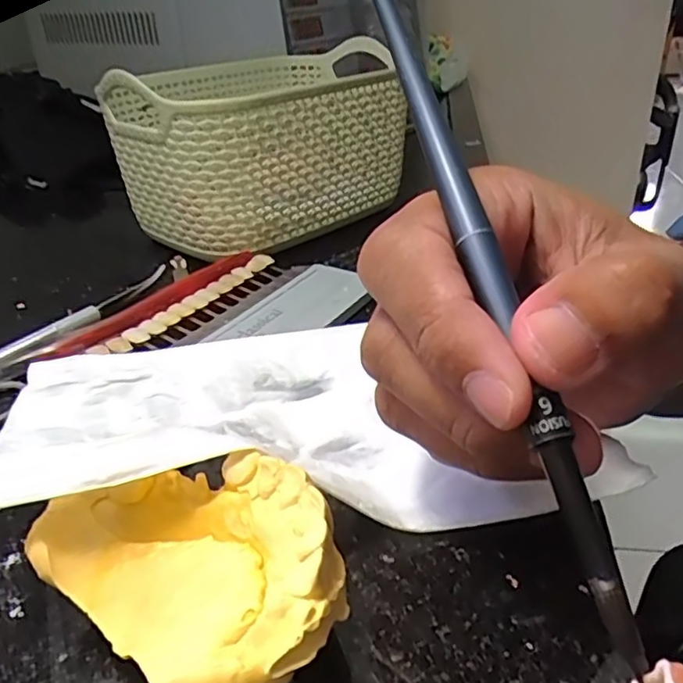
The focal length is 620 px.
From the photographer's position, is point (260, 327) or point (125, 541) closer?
point (125, 541)

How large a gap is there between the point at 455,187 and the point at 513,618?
10.1 centimetres

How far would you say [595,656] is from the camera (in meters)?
0.135

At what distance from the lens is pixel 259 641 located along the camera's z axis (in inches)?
4.43

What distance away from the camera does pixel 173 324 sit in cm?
25.8

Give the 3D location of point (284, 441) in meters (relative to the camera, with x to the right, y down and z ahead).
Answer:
(-0.018, 0.031, 0.191)

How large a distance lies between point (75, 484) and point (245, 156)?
7.68 inches

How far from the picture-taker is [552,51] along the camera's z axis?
97.7 cm

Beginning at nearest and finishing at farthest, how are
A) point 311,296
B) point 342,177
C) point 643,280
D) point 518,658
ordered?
point 643,280 → point 518,658 → point 311,296 → point 342,177

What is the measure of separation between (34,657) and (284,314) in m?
0.157

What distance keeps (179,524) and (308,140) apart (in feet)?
0.719

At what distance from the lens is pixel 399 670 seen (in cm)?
13.5

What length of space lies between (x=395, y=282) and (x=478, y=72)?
91.0 centimetres

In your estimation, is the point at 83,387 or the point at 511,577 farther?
the point at 83,387

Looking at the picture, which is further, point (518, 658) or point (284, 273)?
point (284, 273)

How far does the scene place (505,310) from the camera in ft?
0.419

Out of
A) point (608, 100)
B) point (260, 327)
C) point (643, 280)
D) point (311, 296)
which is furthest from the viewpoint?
point (608, 100)

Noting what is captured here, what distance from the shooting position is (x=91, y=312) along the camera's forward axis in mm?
261

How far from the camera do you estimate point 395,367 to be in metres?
0.135

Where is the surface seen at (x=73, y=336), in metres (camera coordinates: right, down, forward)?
(-0.108, -0.002, 0.249)

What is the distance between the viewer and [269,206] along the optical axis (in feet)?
1.019

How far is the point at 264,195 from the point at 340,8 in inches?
17.00

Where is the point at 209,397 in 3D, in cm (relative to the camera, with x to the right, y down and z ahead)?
(-4.5, 1.9, 21.0)
